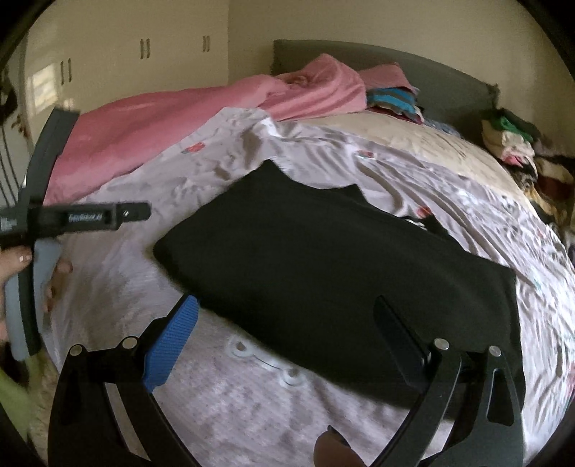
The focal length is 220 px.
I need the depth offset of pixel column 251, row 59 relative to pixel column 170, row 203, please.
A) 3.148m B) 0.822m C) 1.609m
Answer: C
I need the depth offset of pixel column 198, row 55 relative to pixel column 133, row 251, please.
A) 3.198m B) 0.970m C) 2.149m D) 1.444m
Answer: D
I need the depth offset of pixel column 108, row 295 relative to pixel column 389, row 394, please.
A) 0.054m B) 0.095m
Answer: A
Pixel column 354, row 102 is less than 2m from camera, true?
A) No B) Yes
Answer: B
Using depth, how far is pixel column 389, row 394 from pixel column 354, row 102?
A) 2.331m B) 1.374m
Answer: B
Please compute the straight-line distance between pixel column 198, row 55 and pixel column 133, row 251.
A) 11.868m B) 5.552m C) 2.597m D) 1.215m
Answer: C
